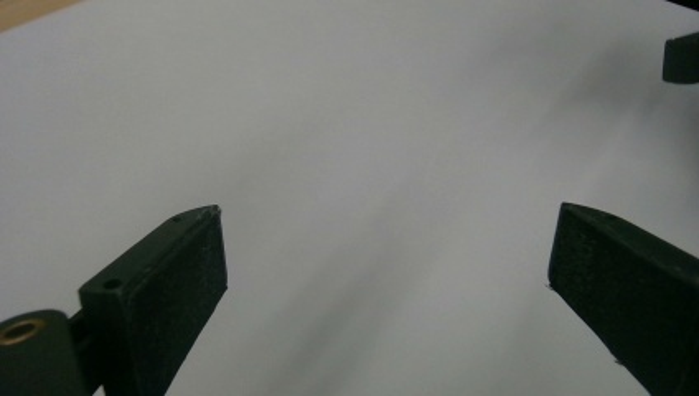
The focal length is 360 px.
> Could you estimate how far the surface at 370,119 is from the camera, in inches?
About 9.5 in.
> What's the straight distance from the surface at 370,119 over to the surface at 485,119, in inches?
About 3.1 in.
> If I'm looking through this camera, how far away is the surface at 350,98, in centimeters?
About 25.2 cm.
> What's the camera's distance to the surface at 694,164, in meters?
About 0.229 m.
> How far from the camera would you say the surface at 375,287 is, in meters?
About 0.180 m.
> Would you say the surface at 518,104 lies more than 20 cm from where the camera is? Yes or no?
Yes.
